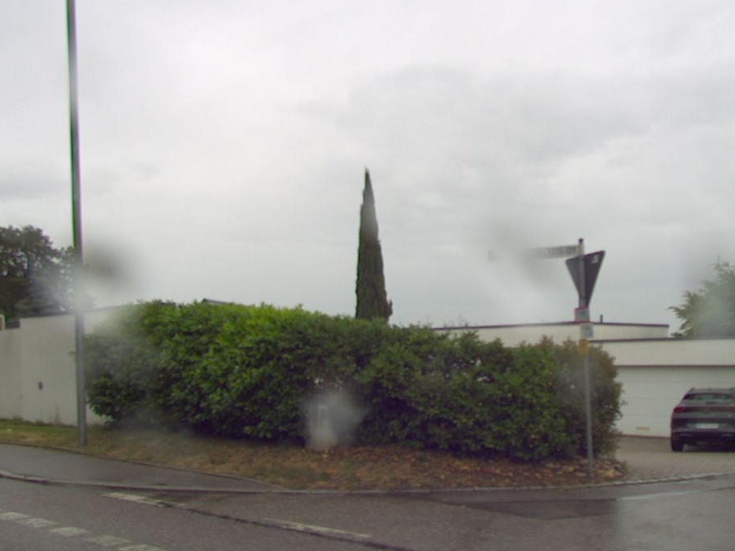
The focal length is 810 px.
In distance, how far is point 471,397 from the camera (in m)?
10.4

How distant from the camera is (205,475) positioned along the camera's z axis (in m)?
11.0

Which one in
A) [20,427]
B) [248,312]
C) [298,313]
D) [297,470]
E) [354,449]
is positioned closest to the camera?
[297,470]

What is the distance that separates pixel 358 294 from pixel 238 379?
63.3 ft

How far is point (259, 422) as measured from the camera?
12019mm

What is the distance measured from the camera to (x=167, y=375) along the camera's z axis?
45.0ft

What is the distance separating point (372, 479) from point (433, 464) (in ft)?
2.89

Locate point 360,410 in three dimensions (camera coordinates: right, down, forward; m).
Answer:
(-0.09, 1.87, 11.44)

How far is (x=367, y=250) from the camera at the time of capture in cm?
3116

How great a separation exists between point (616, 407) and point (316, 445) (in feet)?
14.3

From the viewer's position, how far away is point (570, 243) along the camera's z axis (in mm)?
10597

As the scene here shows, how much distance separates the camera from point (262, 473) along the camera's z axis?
35.1 ft

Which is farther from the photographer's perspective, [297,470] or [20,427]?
[20,427]

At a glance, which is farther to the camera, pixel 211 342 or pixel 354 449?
pixel 211 342

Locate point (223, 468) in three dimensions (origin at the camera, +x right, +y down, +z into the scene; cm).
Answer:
(-198, 259, 1114)

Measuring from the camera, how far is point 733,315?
29.2 m

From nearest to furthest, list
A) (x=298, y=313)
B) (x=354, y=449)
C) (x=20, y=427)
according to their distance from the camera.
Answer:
(x=354, y=449) < (x=298, y=313) < (x=20, y=427)

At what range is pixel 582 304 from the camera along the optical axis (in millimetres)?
10522

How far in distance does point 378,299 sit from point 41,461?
1857 cm

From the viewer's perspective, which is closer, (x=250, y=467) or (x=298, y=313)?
(x=250, y=467)

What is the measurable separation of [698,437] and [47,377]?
15.4 meters

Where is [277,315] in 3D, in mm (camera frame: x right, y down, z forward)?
(-1338, 599, 12310)

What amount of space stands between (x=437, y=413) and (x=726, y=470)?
407 cm
